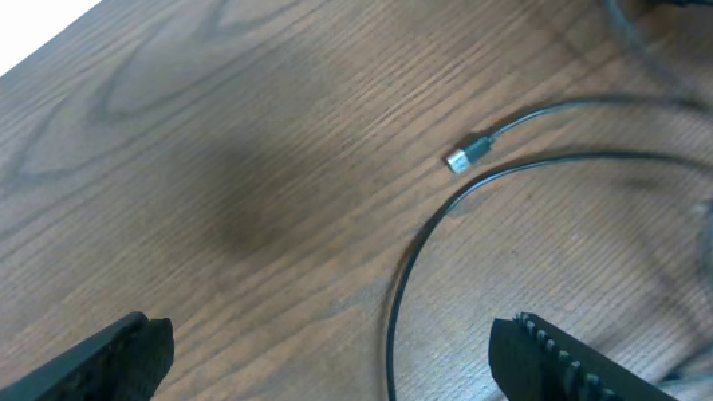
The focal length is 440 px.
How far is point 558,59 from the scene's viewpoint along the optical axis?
314 millimetres

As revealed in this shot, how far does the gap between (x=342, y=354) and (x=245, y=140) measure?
6.49 inches

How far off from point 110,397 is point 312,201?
0.735 feet

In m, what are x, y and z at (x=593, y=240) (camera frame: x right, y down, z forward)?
(0.147, 0.025, 0.279)

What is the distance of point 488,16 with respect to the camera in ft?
1.079

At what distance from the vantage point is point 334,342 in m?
0.276

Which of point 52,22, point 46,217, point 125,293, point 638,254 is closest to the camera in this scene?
point 638,254

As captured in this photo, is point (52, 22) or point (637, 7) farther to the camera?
point (52, 22)

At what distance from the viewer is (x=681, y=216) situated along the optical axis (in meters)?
0.279

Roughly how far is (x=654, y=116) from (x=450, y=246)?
0.533 ft

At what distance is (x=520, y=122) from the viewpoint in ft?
0.997

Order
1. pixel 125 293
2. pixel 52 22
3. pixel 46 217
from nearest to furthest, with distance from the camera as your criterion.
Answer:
pixel 125 293
pixel 46 217
pixel 52 22

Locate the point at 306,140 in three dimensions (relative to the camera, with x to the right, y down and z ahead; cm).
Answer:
(-3.7, -4.4, 31.5)

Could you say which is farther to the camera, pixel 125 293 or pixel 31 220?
pixel 31 220

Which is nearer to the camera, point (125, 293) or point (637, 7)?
point (125, 293)

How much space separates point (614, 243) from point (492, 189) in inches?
3.11

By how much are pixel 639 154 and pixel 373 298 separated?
0.197 meters

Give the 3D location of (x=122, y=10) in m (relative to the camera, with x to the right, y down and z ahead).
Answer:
(-0.205, -0.167, 0.363)

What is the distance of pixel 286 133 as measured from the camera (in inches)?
12.51

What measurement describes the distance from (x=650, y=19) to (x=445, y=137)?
6.75 inches

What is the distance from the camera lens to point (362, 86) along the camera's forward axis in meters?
0.322

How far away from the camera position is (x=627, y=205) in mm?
283

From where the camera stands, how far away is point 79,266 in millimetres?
304
